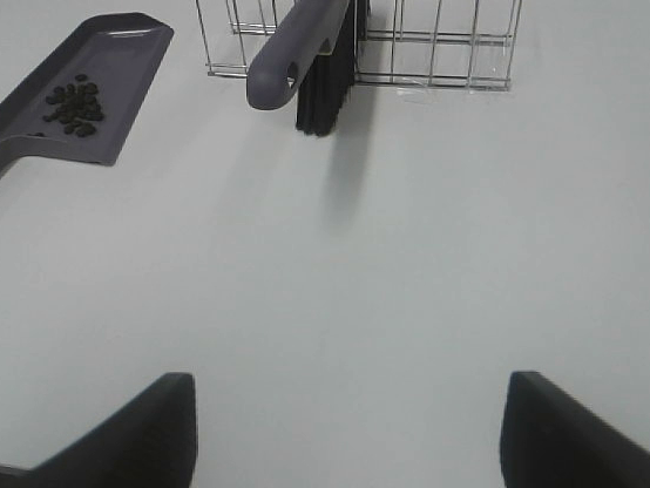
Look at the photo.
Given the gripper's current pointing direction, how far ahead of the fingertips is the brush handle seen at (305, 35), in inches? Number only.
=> 12.6
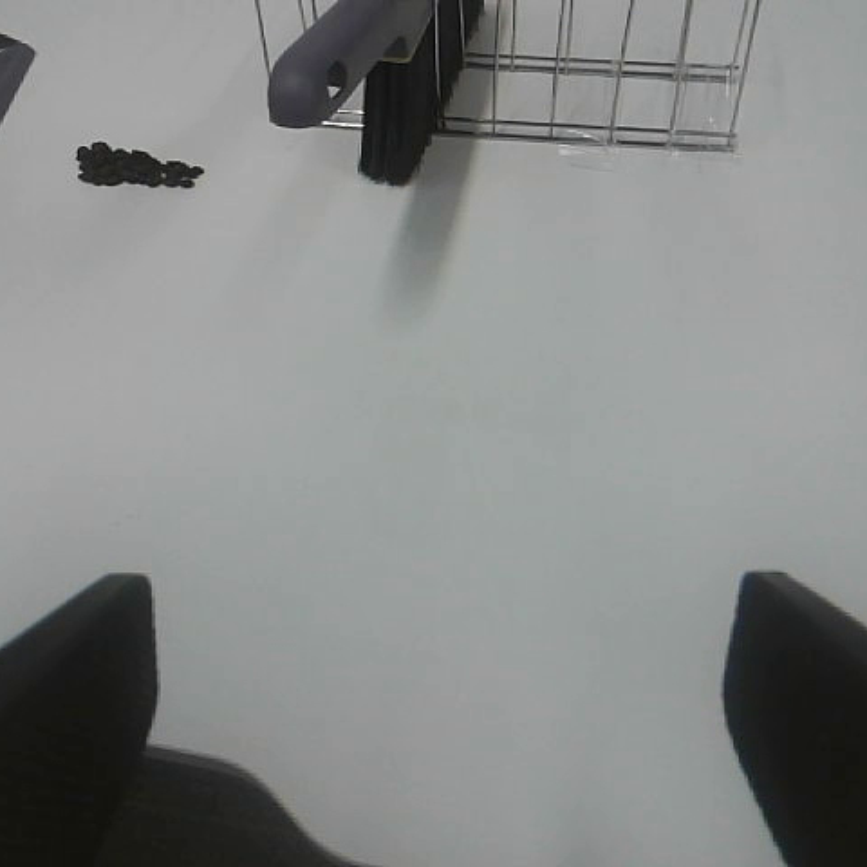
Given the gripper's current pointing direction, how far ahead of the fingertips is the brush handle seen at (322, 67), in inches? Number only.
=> 12.2
